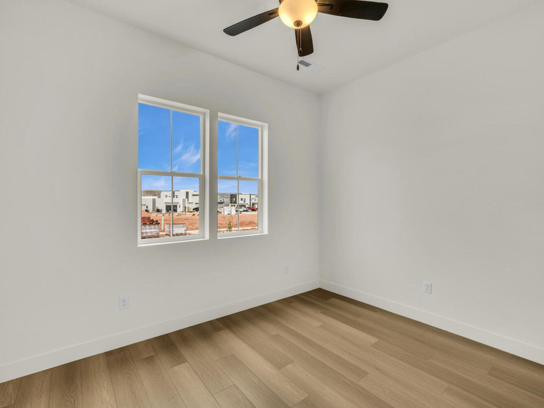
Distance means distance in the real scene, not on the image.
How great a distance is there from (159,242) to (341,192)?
95.9 inches

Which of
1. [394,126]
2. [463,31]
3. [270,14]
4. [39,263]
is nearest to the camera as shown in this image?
[270,14]

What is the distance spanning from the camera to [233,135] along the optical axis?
3391 millimetres

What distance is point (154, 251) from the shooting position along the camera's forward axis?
8.68 feet

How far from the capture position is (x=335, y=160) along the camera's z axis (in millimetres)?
3911

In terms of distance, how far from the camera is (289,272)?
379 cm

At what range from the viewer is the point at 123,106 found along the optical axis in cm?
249

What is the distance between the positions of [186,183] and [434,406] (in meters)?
2.78

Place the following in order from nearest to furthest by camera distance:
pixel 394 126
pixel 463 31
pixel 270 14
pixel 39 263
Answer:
pixel 270 14 < pixel 39 263 < pixel 463 31 < pixel 394 126

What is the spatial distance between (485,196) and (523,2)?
1610mm

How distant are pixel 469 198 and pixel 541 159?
1.94 feet

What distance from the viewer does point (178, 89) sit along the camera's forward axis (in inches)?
111

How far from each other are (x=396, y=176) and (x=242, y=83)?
215 cm

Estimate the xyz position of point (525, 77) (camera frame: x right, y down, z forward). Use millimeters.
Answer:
(2149, -1073, 2281)

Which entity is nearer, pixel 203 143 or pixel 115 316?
pixel 115 316

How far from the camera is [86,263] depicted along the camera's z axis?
7.55 ft

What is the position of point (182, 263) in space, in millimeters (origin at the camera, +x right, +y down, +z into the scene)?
(-920, 616, 2821)

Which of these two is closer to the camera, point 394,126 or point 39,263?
point 39,263

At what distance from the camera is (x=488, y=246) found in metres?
2.48

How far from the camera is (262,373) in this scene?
209 centimetres

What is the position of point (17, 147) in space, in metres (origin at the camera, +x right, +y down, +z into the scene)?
(-1.88, -0.41, 2.04)

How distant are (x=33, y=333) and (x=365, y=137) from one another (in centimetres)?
382

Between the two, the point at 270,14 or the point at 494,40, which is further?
the point at 494,40
